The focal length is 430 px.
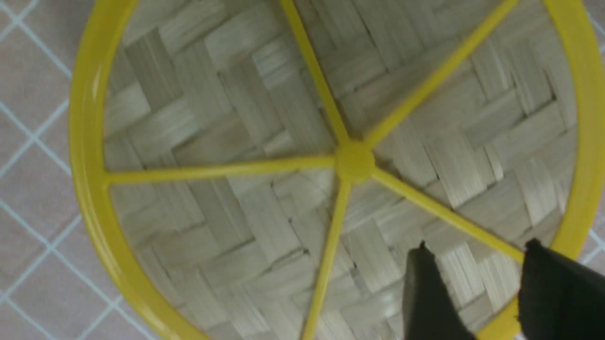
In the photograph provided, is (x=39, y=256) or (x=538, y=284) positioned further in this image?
(x=39, y=256)

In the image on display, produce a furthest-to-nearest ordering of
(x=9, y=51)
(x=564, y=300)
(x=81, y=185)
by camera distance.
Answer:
(x=9, y=51)
(x=81, y=185)
(x=564, y=300)

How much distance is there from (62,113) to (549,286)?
0.871 feet

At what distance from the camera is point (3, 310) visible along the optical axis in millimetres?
276

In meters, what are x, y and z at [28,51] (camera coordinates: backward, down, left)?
(-0.254, -0.075, 0.168)

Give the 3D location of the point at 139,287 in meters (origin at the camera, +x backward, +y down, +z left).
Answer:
(-0.188, 0.048, 0.075)

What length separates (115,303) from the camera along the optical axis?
0.273 m

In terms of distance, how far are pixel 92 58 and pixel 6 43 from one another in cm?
12.6

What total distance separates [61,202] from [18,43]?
0.321 feet

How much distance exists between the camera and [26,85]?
25.6cm

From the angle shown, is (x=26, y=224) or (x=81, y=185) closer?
(x=81, y=185)

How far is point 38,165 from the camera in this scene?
0.854 feet

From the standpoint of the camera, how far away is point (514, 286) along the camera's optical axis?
0.198 m

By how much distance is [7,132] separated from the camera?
0.849 feet

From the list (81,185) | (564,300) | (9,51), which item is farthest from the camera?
(9,51)

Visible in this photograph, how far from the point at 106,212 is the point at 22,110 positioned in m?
0.124

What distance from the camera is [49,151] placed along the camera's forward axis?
0.850ft

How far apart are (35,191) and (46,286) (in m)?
0.061

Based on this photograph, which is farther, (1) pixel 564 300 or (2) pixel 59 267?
(2) pixel 59 267

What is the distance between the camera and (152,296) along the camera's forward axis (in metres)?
0.190

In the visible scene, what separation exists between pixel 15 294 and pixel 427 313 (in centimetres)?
28.8

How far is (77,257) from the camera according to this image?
27.0cm

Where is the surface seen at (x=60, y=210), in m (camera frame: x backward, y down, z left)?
(-0.265, 0.020, 0.154)
